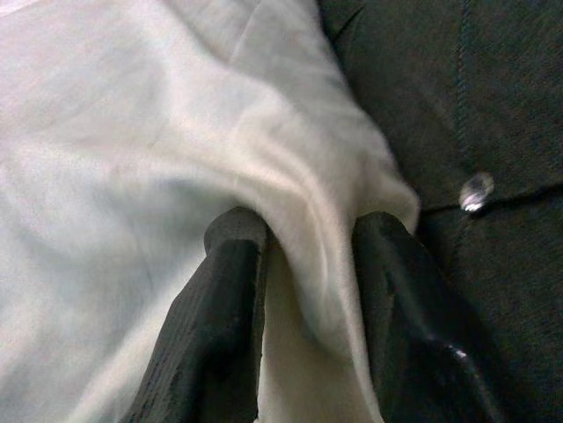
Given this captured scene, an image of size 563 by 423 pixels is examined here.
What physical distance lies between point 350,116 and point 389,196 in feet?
0.140

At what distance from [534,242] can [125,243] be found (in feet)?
0.397

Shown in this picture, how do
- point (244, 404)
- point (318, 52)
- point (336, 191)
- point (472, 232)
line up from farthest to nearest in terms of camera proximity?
1. point (318, 52)
2. point (472, 232)
3. point (336, 191)
4. point (244, 404)

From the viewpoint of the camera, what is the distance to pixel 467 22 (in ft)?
0.447

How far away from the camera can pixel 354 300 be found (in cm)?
7.7

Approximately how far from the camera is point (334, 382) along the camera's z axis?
87 mm

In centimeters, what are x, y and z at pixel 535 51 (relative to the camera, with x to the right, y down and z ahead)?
(7.8, -4.9, 11.1)

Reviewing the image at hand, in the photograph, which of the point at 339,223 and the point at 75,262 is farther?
the point at 75,262

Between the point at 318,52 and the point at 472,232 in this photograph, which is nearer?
the point at 472,232

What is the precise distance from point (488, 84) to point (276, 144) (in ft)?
0.276

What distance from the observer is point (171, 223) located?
99 mm

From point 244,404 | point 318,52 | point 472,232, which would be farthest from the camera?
point 318,52

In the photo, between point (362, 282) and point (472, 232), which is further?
point (472, 232)

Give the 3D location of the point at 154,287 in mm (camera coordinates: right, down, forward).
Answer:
(-36, 22, 101)

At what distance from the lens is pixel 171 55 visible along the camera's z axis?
0.140m

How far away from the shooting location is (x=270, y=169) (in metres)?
0.093

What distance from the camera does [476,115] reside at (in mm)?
128

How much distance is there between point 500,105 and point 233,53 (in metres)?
0.101

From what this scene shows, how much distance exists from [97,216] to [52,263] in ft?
0.064

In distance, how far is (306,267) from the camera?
0.084 m

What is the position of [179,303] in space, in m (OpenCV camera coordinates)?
(-0.019, 0.017, 0.065)

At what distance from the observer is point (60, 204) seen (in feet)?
0.338

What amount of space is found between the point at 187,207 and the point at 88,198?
3.0 cm
